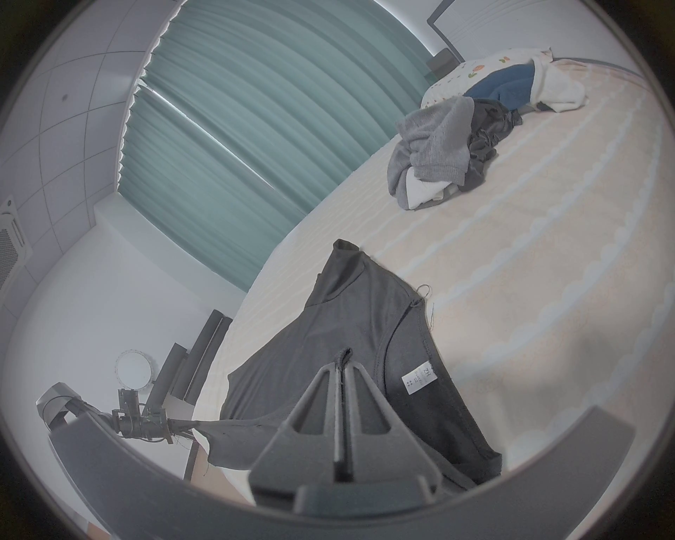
Query: Determine whether the spot at pixel (303, 127) is positioned farther from the camera than the spot at pixel (298, 284). (yes/no)
Result: Yes
Query: Let me know the depth of the spot at pixel (427, 287).
Result: Approximately 20.6 cm
Query: Q: distance between the spot at pixel (180, 335) and the spot at pixel (427, 287)?
Result: Approximately 257.4 cm
Query: Which of the spot at pixel (180, 335) and the spot at pixel (217, 160) is at the greater distance from the camera?
Result: The spot at pixel (180, 335)
Query: Work out whether the spot at pixel (389, 357) or the spot at pixel (447, 239) is the more distant one.
Result: The spot at pixel (447, 239)
Query: What's the spatial distance between the spot at pixel (303, 127) and the spot at pixel (298, 284)?
Result: Approximately 131.5 cm
